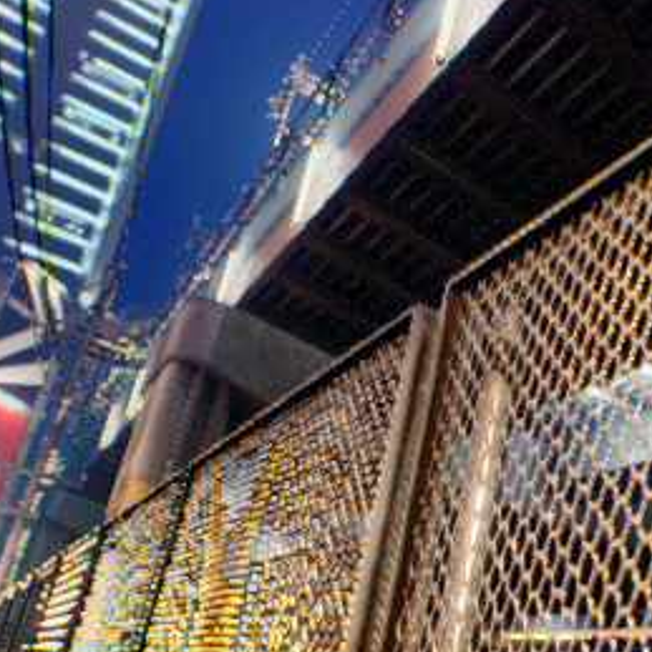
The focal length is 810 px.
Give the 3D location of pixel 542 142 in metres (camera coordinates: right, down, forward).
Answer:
(3.09, -2.51, 11.46)

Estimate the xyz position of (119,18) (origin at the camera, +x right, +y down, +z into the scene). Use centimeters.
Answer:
(-1420, -2178, 6783)

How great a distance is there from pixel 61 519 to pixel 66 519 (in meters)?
0.22

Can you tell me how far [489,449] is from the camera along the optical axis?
1.51 metres

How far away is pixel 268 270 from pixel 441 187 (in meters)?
4.73

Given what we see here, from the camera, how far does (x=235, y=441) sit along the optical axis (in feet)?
11.1

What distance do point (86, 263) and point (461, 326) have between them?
60.6m

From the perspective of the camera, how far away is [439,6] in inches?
482

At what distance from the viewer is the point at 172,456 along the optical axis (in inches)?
686

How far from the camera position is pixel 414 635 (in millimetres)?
1496

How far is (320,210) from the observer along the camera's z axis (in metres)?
14.6

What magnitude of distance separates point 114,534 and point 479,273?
4.60 metres

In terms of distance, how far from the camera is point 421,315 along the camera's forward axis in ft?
6.68

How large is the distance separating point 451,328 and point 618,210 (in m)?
0.54

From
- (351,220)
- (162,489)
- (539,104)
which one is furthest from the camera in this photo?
(351,220)

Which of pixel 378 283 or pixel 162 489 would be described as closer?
pixel 162 489

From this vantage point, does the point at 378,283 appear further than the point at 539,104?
Yes

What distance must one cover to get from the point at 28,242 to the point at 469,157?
51.2m

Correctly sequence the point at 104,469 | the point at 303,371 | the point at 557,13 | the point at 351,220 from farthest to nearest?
1. the point at 104,469
2. the point at 303,371
3. the point at 351,220
4. the point at 557,13

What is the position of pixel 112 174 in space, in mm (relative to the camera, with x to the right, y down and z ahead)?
(-14311, -9980, 63264)

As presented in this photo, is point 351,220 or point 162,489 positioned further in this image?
point 351,220

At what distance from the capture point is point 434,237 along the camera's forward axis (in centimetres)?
1459

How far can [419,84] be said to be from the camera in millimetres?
11847
